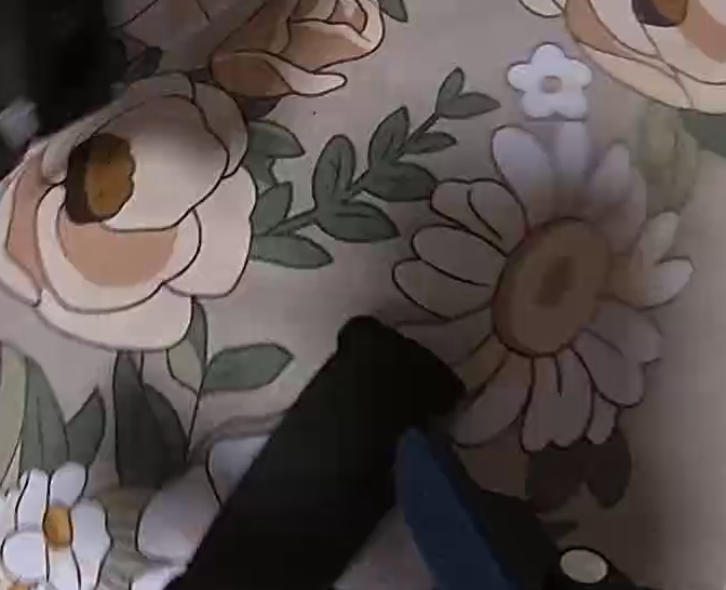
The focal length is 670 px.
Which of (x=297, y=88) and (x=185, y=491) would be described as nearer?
(x=185, y=491)

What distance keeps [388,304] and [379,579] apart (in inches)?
2.68

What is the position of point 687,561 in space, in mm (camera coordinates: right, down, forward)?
(84, 64, 141)

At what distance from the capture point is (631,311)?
156 millimetres

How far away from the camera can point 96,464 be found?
165mm

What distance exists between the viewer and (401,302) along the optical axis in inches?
6.53

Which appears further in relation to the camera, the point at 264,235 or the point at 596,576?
the point at 264,235

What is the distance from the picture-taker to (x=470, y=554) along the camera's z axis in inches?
3.67

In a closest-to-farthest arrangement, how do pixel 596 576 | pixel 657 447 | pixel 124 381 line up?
pixel 596 576 → pixel 657 447 → pixel 124 381

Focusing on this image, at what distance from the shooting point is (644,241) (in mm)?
159

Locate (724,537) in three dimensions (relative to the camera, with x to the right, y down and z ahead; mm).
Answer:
(94, 59, 140)

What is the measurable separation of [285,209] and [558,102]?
0.080 meters

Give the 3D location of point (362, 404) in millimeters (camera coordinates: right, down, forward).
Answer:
(0, 25, 153)

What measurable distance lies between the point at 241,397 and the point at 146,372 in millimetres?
27

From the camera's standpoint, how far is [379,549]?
0.153 m

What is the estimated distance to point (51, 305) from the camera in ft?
0.582

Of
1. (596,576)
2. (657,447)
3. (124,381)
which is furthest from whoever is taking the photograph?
(124,381)

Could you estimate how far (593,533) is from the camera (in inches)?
5.72

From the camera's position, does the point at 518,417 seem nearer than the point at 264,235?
Yes

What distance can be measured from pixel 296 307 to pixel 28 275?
83 millimetres

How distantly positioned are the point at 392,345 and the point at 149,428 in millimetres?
67

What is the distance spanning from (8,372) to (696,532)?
194mm

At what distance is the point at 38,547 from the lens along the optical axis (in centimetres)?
15.9
